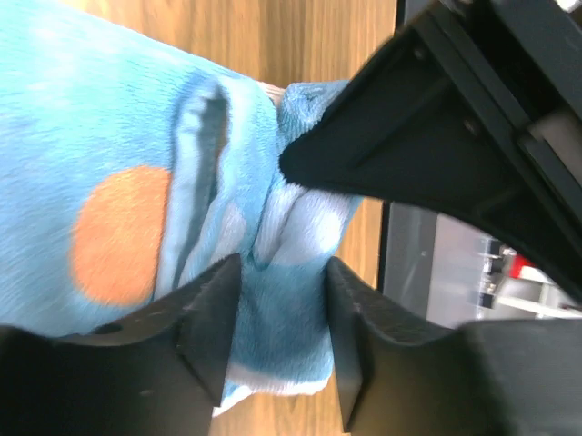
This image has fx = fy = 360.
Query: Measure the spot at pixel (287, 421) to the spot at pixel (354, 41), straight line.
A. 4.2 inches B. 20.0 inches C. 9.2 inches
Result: C
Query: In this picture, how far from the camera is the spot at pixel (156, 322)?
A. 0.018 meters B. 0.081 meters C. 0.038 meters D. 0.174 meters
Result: B
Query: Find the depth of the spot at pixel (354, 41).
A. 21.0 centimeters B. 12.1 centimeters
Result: A
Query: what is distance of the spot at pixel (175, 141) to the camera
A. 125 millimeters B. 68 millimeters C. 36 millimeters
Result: A
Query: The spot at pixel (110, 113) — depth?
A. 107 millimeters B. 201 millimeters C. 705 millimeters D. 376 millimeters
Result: A
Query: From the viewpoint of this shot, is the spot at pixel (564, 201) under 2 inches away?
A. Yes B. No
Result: B
